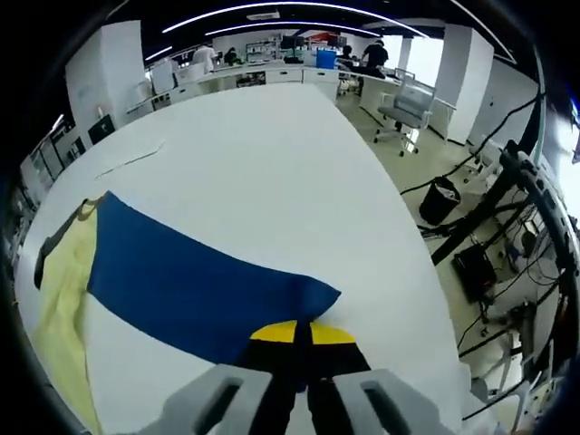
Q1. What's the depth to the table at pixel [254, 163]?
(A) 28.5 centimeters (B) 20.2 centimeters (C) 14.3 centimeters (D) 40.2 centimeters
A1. A

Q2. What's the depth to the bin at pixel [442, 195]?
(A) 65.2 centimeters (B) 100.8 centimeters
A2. B

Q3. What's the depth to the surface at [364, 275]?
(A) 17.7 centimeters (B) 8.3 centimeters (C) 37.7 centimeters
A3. A

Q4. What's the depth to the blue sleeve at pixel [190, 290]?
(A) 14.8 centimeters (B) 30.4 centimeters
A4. A

